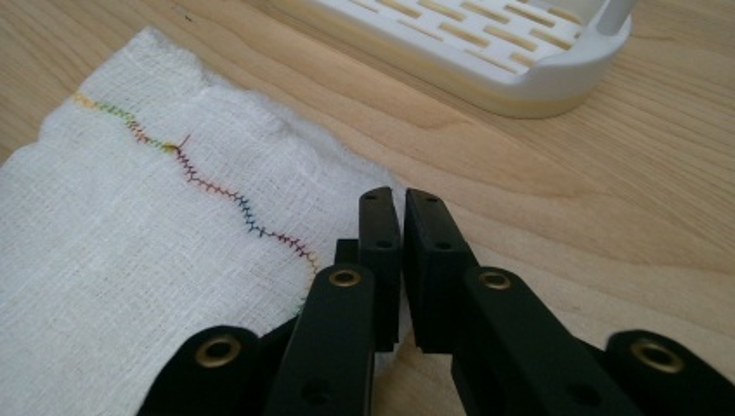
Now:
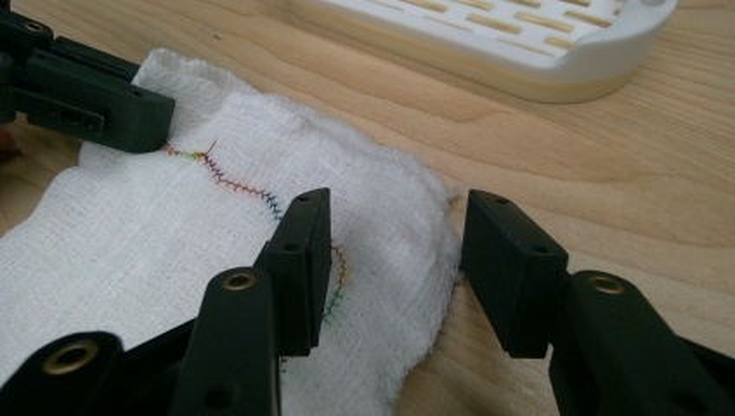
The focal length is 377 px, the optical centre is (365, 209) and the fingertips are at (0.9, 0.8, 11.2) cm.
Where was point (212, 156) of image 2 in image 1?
[185, 151]
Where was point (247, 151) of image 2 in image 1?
[222, 150]
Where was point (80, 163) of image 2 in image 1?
[40, 142]
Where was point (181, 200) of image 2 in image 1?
[149, 195]
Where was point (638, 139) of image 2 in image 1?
[585, 159]
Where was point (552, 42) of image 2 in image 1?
[516, 58]
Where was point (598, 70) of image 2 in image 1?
[555, 90]
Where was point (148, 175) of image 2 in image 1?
[114, 164]
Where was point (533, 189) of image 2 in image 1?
[485, 199]
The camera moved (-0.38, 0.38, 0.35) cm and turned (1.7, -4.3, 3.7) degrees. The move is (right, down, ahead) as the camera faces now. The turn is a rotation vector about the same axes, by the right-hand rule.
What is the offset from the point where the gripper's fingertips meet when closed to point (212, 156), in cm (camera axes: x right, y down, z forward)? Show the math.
Match in image 1: (185, 151)
Lens distortion: small, but the point shifts too little to triangulate reliably
Estimated depth ≈ 12.6 cm
Right of the camera = (x - centre x) × depth / focal length = (212 - 365) × 12.6 / 377 = -5.1 cm
Down from the camera = (y - centre y) × depth / focal length = (156 - 209) × 12.6 / 377 = -1.8 cm
From the fingertips = (right, down, depth) - fingertips = (-5.1, -1.8, 12.6) - (0.9, 0.8, 11.2) = (-6.0, -2.6, 1.4) cm
Between the fingers? no
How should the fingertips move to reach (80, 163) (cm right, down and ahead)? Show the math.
Match in image 1: (40, 142)
Lens distortion: small, but the point shifts too little to triangulate reliably
Estimated depth ≈ 14.1 cm
Right of the camera = (x - centre x) × depth / focal length = (80 - 365) × 14.1 / 377 = -10.7 cm
Down from the camera = (y - centre y) × depth / focal length = (163 - 209) × 14.1 / 377 = -1.7 cm
From the fingertips = (right, down, depth) - fingertips = (-10.7, -1.7, 14.1) - (0.9, 0.8, 11.2) = (-11.6, -2.5, 2.9) cm
Between the fingers? no
